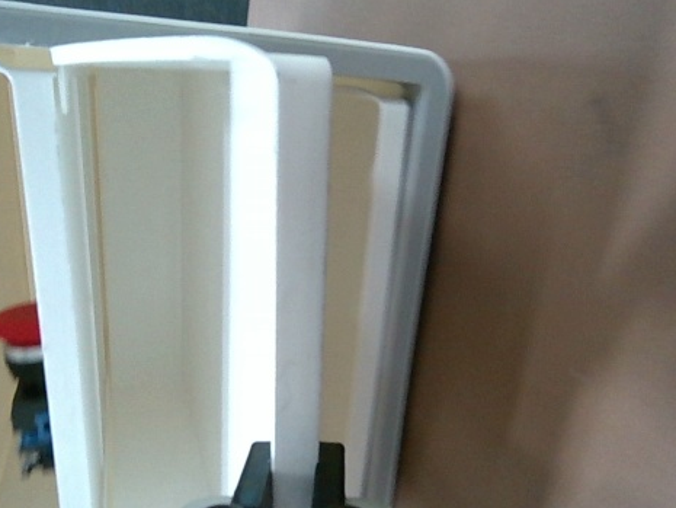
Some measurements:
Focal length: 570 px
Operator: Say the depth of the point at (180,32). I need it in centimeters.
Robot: Estimated at 18.3cm.
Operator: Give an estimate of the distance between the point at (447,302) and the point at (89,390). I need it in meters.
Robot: Estimated: 0.151m.
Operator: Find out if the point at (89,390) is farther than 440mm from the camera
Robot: no
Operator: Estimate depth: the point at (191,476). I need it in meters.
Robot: About 0.379m from the camera.
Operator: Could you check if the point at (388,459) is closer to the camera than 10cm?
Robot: no
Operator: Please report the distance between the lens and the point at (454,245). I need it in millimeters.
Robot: Estimated at 241mm.
